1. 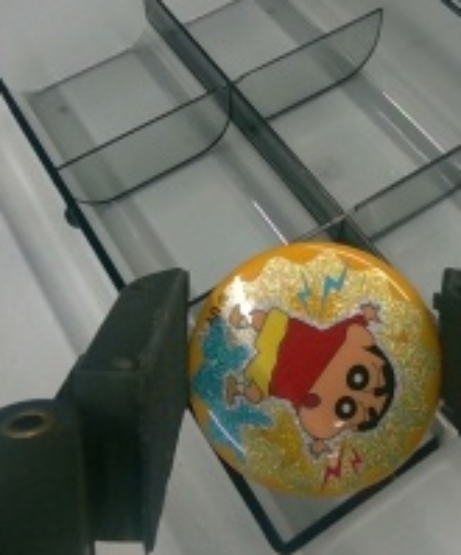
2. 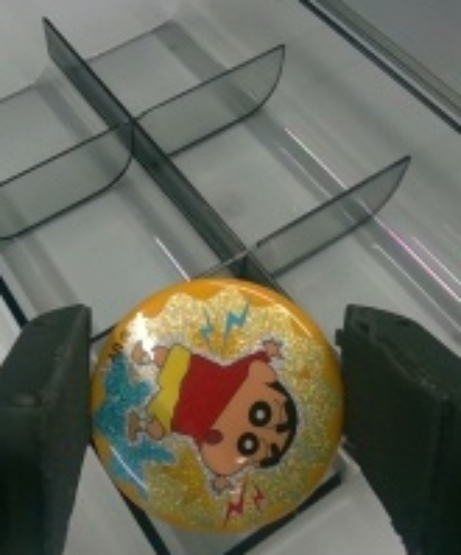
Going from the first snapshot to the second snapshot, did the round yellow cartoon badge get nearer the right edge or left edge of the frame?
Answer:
left edge
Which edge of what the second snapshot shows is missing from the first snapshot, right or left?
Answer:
right
